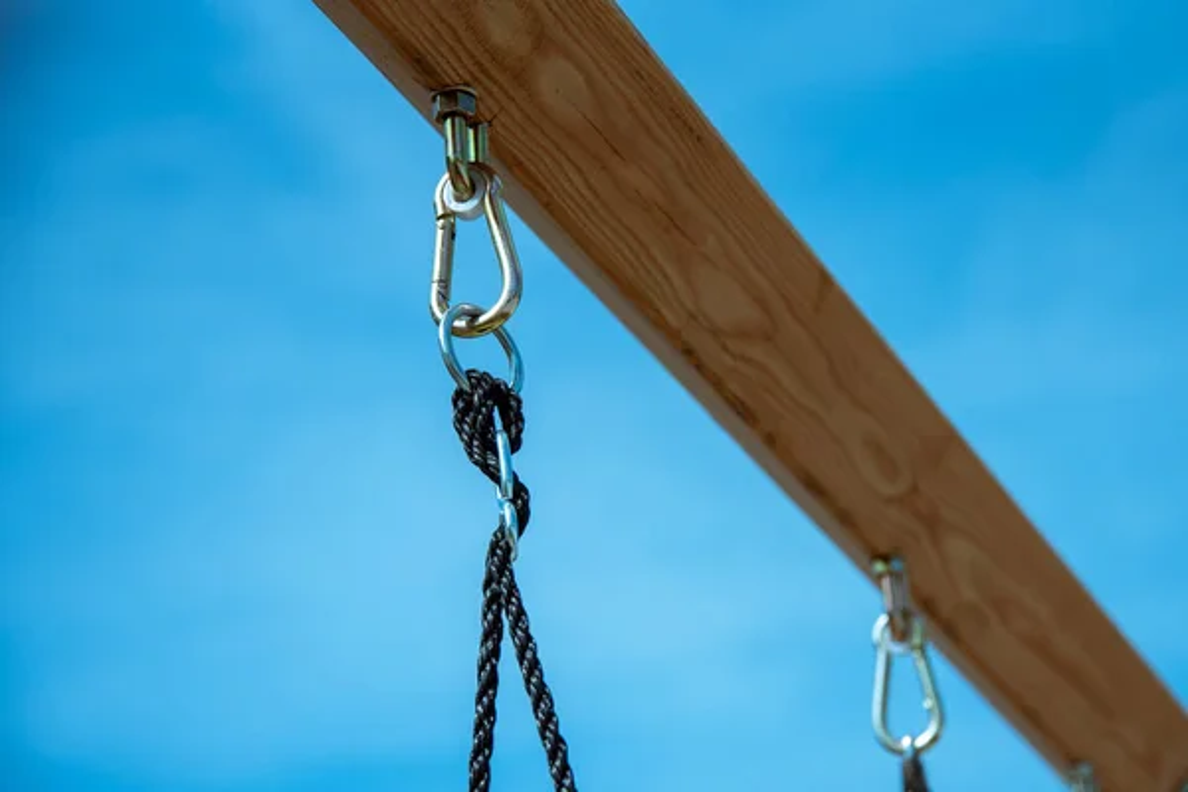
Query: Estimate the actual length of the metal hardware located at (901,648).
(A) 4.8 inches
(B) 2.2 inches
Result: A
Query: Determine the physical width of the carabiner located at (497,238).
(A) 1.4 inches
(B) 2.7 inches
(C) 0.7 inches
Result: A
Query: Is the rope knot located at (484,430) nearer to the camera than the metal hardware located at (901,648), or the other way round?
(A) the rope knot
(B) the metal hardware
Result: A
